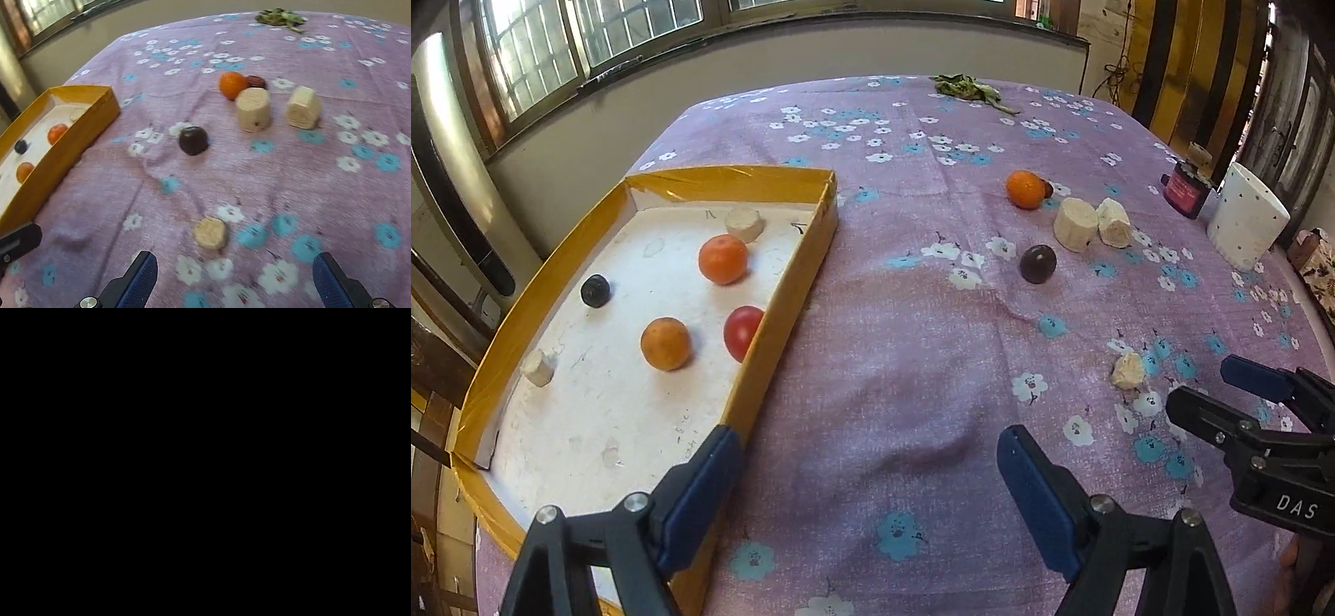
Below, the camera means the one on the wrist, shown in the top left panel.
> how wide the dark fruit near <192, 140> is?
2.9 centimetres
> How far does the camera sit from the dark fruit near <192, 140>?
21.2 centimetres
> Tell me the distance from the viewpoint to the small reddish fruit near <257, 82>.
26.0 centimetres
